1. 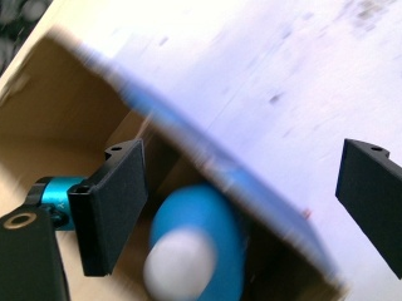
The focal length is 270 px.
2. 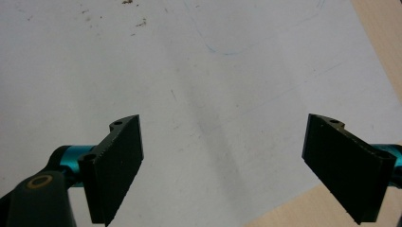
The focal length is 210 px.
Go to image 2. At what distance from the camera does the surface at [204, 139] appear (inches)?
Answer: About 9.9 inches.
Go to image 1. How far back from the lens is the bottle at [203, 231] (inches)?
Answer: 6.0 inches, roughly.
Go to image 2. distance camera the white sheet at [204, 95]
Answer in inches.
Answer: Its depth is about 10.0 inches.
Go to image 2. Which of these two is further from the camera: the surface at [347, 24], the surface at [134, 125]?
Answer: That's the surface at [347, 24].
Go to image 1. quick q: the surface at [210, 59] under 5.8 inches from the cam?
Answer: No
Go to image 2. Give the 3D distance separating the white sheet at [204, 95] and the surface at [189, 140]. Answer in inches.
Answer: I'd say 2.3 inches.
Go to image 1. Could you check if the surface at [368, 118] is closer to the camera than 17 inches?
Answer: Yes
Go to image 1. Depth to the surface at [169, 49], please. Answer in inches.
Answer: Its depth is about 13.4 inches.
